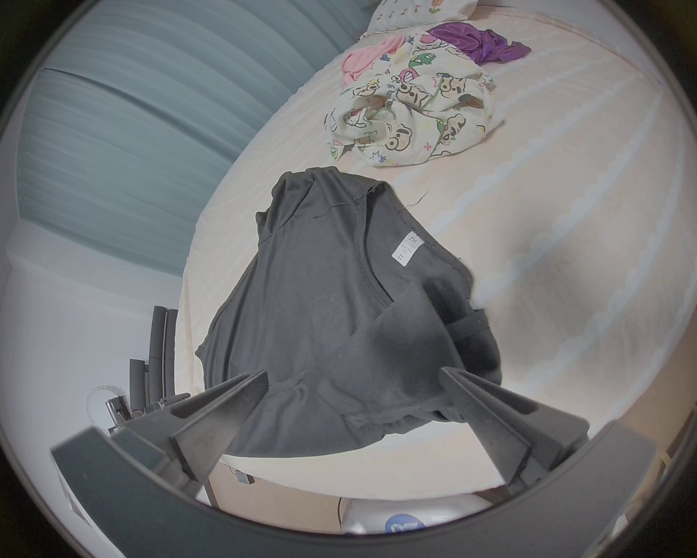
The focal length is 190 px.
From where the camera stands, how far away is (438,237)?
6.49 inches

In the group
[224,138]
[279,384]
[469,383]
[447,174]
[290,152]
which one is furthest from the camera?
[224,138]

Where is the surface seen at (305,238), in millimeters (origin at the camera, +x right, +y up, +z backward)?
(-62, 59, -267)

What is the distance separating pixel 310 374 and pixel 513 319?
20.5 cm

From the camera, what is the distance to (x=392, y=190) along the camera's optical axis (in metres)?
0.201

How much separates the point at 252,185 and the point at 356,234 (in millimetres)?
512

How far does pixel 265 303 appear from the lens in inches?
11.38

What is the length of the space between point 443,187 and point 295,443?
1.125 ft

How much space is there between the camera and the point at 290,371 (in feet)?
0.728

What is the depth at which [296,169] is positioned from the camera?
1.196ft

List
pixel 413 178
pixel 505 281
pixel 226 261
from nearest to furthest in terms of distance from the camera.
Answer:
pixel 505 281 → pixel 413 178 → pixel 226 261

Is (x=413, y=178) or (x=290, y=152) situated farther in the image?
(x=290, y=152)

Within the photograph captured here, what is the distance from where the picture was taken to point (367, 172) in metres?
0.237

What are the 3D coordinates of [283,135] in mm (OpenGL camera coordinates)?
(-217, 482, -516)

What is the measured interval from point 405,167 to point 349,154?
11.7 centimetres

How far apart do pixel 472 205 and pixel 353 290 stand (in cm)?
14.6

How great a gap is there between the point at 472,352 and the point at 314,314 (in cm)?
17.0

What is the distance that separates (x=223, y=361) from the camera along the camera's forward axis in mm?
319

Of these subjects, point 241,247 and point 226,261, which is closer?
point 241,247

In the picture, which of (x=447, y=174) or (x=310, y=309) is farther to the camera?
(x=310, y=309)

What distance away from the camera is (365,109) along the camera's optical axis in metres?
0.189

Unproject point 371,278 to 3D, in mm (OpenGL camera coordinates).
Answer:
(24, 1, -189)

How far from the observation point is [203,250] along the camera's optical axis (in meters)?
0.714
